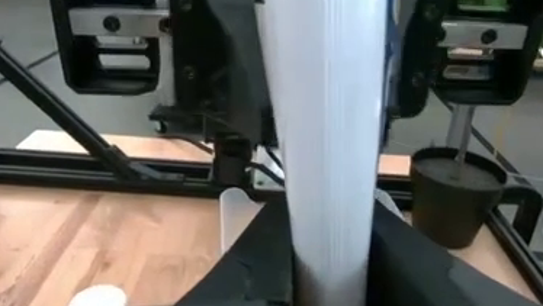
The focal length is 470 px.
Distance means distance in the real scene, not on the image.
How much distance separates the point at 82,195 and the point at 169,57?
1.787 feet

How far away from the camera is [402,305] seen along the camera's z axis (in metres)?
0.07

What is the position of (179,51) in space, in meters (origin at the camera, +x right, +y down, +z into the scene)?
(-0.031, -0.035, 0.159)

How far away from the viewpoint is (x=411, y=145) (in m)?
2.99

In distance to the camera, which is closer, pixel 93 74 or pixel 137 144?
pixel 93 74

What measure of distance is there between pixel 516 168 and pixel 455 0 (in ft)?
9.84

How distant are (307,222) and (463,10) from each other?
134 mm

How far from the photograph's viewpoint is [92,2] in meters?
0.17

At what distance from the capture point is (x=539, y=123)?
356.2cm

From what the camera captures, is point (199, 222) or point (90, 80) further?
point (199, 222)

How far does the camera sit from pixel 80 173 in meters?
0.67

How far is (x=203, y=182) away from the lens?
0.67 m

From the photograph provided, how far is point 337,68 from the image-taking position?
2.85 inches

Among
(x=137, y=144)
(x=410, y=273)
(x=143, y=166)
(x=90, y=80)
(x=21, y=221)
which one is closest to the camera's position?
(x=410, y=273)

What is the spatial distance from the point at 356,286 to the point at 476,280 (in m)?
0.02

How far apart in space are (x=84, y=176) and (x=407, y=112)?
58.6 centimetres

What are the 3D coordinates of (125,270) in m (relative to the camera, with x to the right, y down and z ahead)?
(-0.159, 0.129, 0.524)

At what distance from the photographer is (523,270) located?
55.2 centimetres

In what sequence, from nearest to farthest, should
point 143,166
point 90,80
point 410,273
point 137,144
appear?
1. point 410,273
2. point 90,80
3. point 143,166
4. point 137,144

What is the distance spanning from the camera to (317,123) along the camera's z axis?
0.245ft

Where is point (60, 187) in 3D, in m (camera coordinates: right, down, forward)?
(-0.295, 0.048, 0.667)

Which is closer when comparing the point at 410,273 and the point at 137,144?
the point at 410,273

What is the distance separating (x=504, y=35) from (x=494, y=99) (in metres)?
0.03
